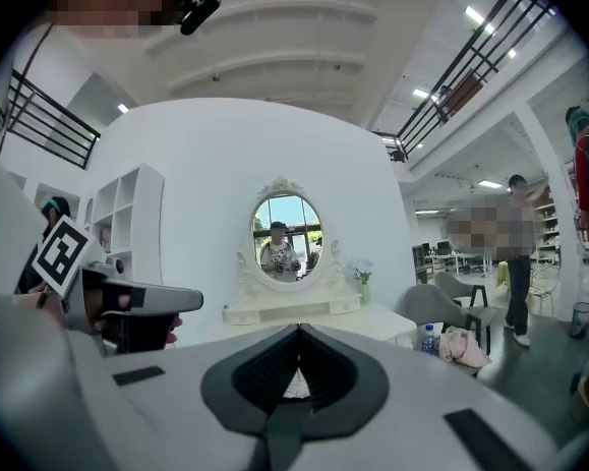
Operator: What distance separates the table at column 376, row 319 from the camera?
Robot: 23.5 inches.
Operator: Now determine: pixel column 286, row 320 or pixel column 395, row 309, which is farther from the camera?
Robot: Pixel column 395, row 309.
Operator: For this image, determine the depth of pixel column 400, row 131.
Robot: 120.3 inches.
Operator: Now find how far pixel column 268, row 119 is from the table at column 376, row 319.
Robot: 62.6 inches.
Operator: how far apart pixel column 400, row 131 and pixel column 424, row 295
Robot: 166.0 inches.
